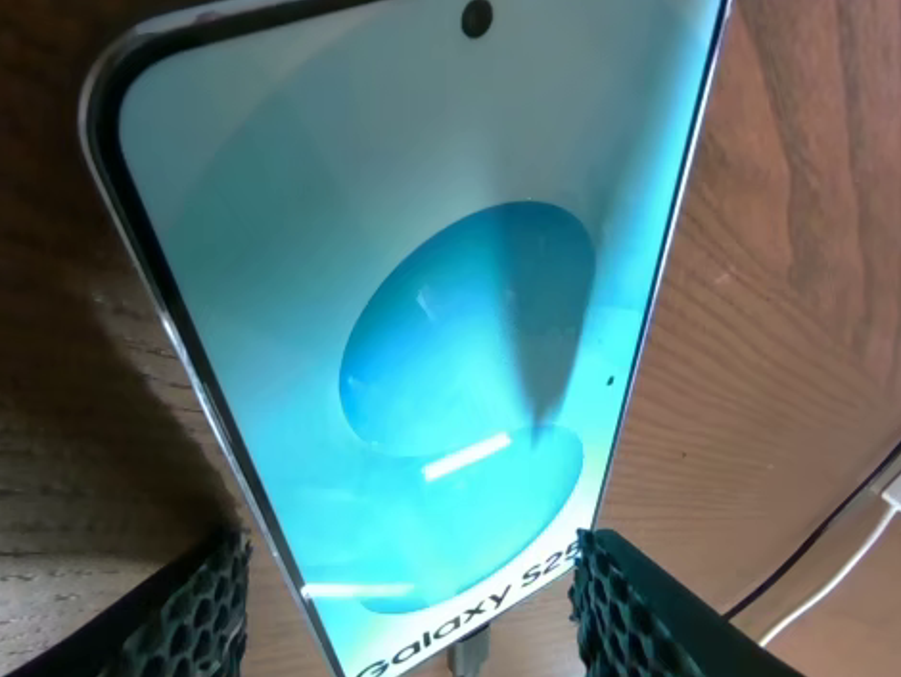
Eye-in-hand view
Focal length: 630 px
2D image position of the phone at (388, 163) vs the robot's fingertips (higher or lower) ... higher
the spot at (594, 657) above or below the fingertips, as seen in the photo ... below
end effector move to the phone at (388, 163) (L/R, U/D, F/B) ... 0.1 centimetres to the left, 6.1 centimetres up and 0.6 centimetres back
